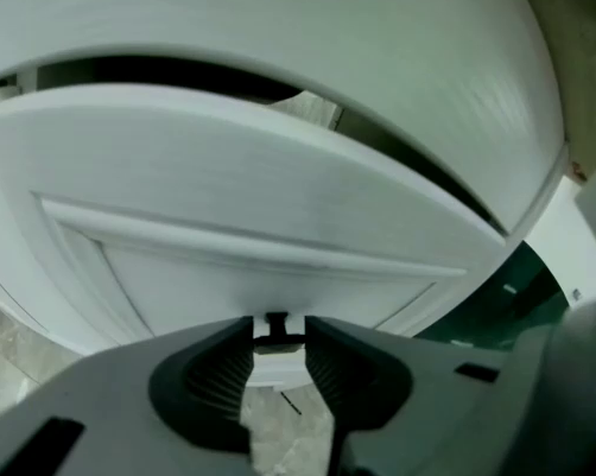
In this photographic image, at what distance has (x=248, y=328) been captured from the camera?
9.7cm

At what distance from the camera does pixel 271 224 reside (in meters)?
0.067

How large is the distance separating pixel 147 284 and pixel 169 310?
26 mm

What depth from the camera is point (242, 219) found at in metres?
0.063

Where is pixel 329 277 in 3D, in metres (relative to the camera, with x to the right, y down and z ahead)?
(0.017, 0.021, 0.096)

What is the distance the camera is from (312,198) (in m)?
0.063

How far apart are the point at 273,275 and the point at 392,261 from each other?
6.6 centimetres

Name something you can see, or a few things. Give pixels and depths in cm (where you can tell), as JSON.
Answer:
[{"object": "white panelled drawer", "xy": [260, 201], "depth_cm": 6.0}, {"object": "small drawer knob", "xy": [279, 329], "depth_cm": 10.5}, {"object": "sink", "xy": [295, 35]}]

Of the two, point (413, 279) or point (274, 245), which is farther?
point (413, 279)

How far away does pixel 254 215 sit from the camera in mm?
63

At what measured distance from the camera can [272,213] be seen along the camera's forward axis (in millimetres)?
64

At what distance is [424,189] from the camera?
0.070 metres

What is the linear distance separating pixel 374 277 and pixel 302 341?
58 millimetres

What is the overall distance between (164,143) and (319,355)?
0.120m

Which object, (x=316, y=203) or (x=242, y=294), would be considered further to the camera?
(x=242, y=294)

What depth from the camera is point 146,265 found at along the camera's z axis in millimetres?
72

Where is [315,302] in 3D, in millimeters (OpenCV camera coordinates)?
(11, 39, 106)

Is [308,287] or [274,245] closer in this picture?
[274,245]
